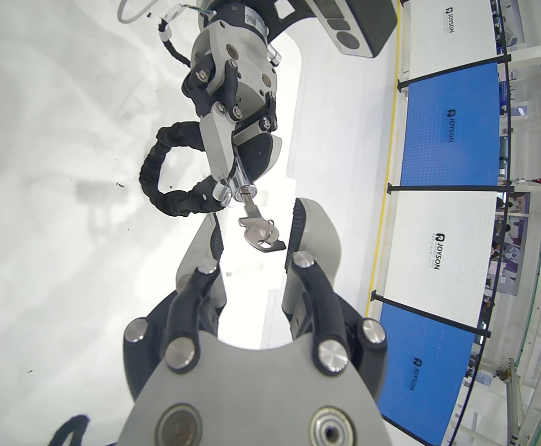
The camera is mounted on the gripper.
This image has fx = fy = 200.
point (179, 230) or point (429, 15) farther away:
Point (429, 15).
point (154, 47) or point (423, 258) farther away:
Point (423, 258).
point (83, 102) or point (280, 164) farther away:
Point (280, 164).
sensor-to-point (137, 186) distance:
14.1 inches.
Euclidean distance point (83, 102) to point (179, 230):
10.3 inches.
